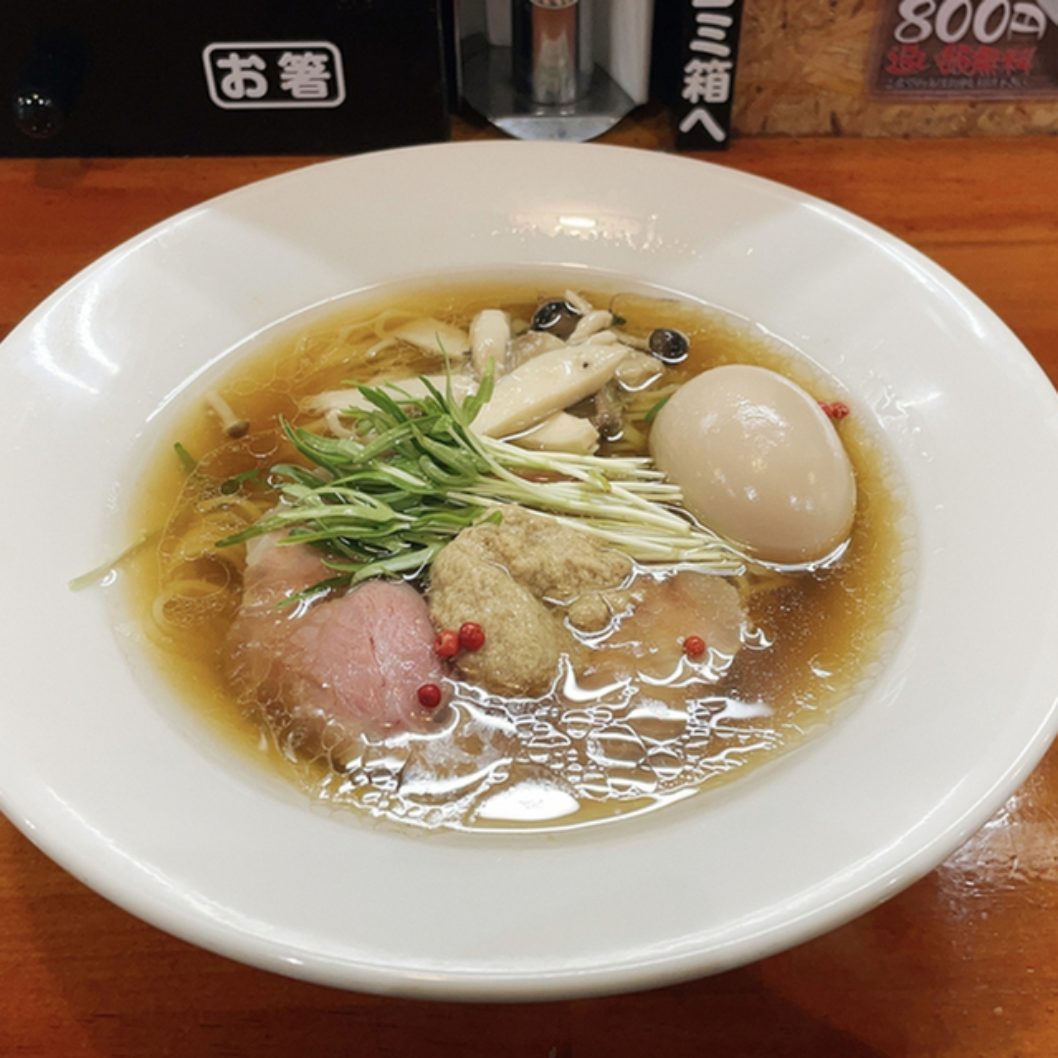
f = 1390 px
Along the viewing direction, how far away is the chashu pork slice near (329, 647)? Report lengths in cm. Roughly is fine. Return JSON. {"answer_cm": 30}
Say whether the mushroom slice near (548, 387) is located less than 20 centimetres from the camera that shot this. Return JSON. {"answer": false}
What's the z-distance of the ramen soup near (521, 554) from the camera? Report lengths in cm. Roughly is fine. Return JSON. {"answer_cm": 31}
Estimate how far from the lens the soft boiled egg near (757, 463) is. Report lengths in cm. Roughly is fine. Return JSON. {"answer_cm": 32}
I want the one farther from the camera, the surface at (771, 111) or the surface at (660, 321). Return JSON. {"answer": "surface at (771, 111)"}
